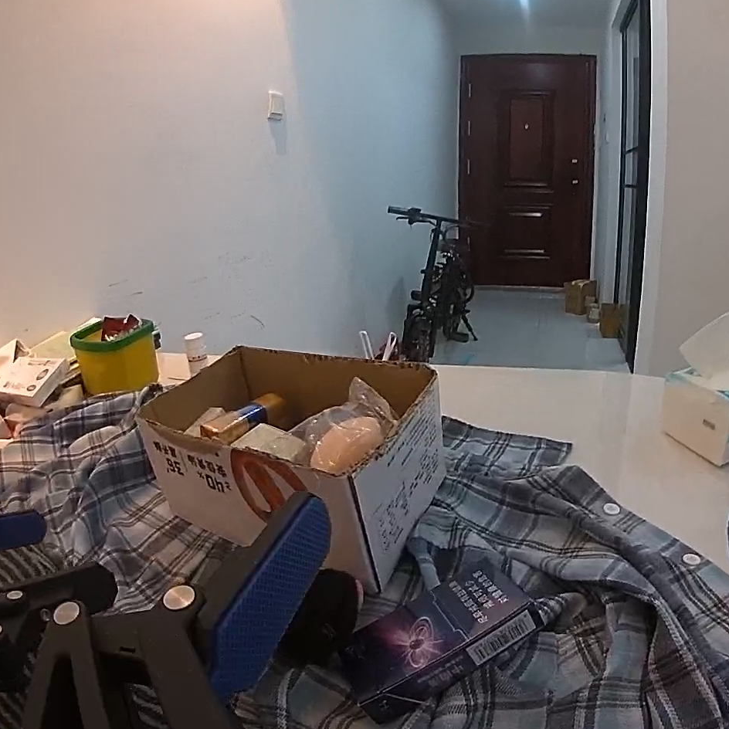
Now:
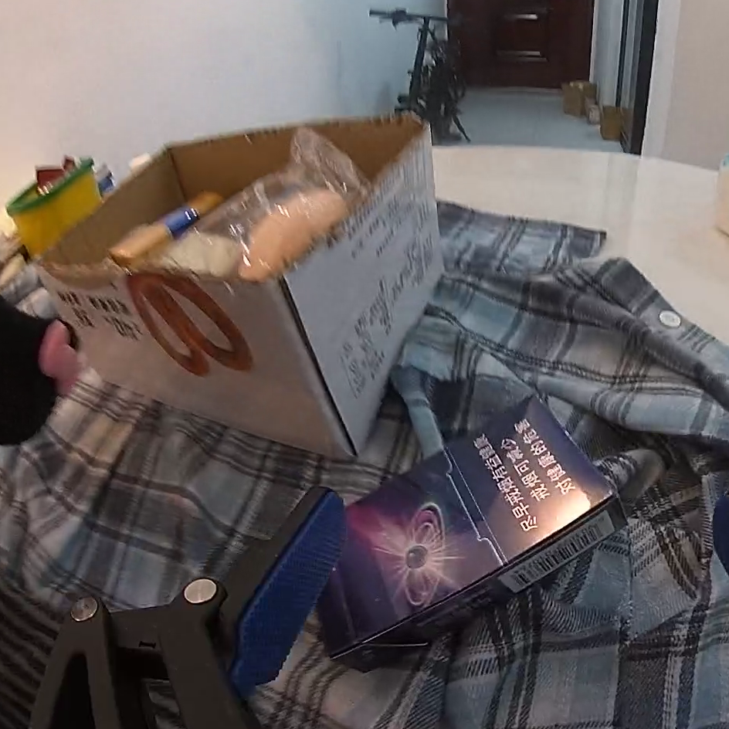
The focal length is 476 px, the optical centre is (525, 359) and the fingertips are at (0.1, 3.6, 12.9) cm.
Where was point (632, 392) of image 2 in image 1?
[570, 557]
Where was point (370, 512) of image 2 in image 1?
[386, 625]
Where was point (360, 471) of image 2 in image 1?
[382, 603]
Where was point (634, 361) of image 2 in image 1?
[576, 539]
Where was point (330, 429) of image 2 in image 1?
[366, 572]
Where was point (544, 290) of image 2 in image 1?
[518, 490]
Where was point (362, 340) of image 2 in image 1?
[390, 518]
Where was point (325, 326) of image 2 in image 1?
[370, 507]
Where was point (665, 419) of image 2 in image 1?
[585, 571]
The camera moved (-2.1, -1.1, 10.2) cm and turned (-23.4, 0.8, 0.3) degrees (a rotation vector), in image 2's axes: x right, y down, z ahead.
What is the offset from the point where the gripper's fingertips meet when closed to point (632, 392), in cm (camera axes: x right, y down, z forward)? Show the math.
Match in image 1: (570, 557)
Lens distortion: small
Corrected for the turn = (570, 557) rotated by (23.4, -0.8, -0.3) degrees = (560, 352)
Parallax in x = 560 - 632 = -72 px
Pixels from centre = 560 - 525 = 35 px
Depth = (focal length × move right - pixels from centre × move ahead) / parallax = (476 × (-2.1) - 35 × 10.2) / (-72) = (-999.6 - 357) / (-72) = -1356.6 / (-72) = 18.8 cm
Right of the camera = (x - centre x) × depth / focal length = (632 - 525) × 18.8 / 476 = 4.2 cm
Down from the camera = (y - centre y) × depth / focal length = (392 - 359) × 18.8 / 476 = 1.3 cm
Offset = (right, down, depth) - fingertips = (4.2, 1.3, 18.8) - (0.1, 3.6, 12.9) = (4.1, -2.3, 5.9) cm
If I closed now, would that point be between the fingertips? no
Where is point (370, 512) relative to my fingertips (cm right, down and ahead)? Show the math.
Match in image 1: (386, 625)
Lens distortion: too large to triangulate
Depth by eye ≈ 13.7 cm
Right of the camera ≈ -4.8 cm
Down from the camera ≈ 4.8 cm
Offset = (right, down, depth) - fingertips = (-4.8, 4.8, 13.7) - (0.1, 3.6, 12.9) = (-4.9, 1.2, 0.8) cm
If I closed now, would that point be between the fingertips? maybe
